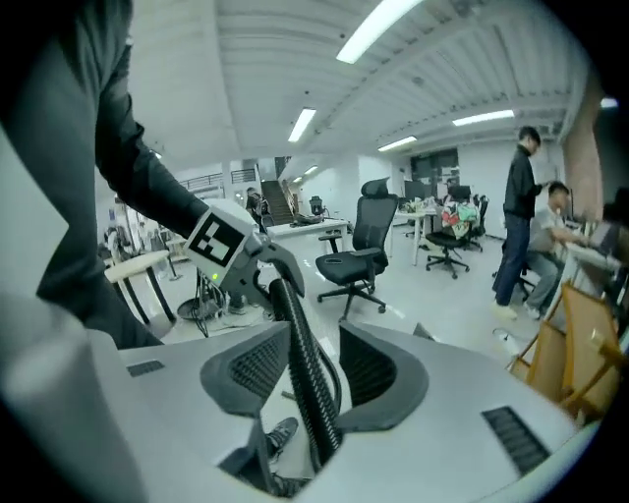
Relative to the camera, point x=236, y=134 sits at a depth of 9 feet.
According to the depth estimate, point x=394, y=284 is 5 feet from the camera.
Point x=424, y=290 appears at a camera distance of 5 feet.
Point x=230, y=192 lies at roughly 13 feet from the camera.
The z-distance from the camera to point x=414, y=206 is 7 feet.
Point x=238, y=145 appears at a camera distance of 10 feet.
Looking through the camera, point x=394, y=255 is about 8 feet away.
